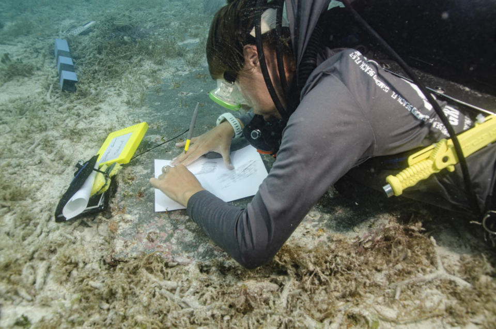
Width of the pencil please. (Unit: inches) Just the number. 0.4
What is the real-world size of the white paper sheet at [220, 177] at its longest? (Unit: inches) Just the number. 10.8
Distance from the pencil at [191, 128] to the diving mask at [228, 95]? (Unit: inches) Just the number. 6.8
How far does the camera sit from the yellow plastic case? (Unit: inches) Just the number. 32.0
